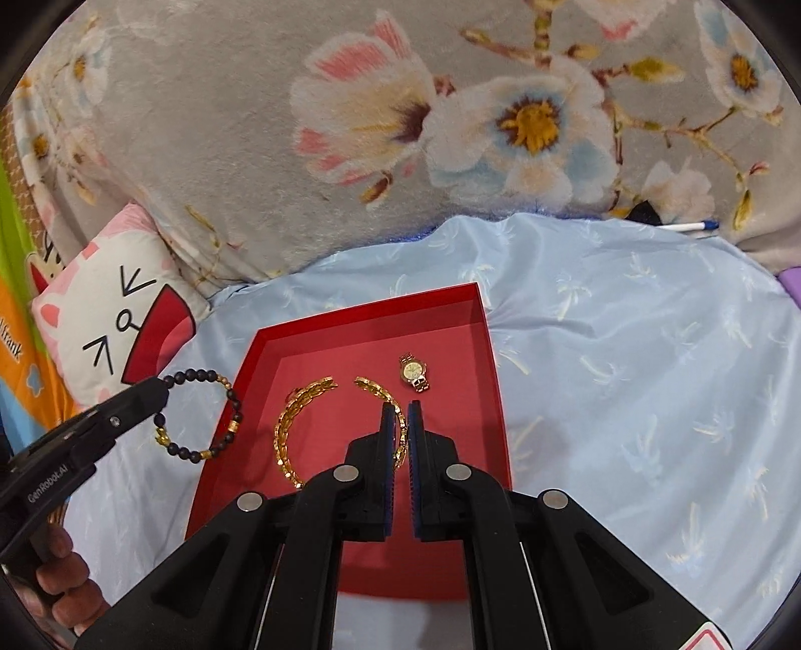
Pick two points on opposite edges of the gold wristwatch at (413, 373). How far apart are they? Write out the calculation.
True size: about 3.3 cm
Edges: (411, 354), (416, 391)
Apparent size = sqrt((416 - 411)^2 + (391 - 354)^2) = 37 px
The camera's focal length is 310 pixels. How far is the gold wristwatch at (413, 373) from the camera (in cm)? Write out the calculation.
Depth = focal length * true size / apparent size = 310 * 3.3 / 37 = 27.6 cm
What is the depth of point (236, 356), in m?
0.368
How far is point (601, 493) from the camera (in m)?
0.157
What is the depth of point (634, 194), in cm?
27.5
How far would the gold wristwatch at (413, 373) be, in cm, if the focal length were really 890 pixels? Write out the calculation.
Depth = focal length * true size / apparent size = 890 * 3.3 / 37 = 79.4 cm
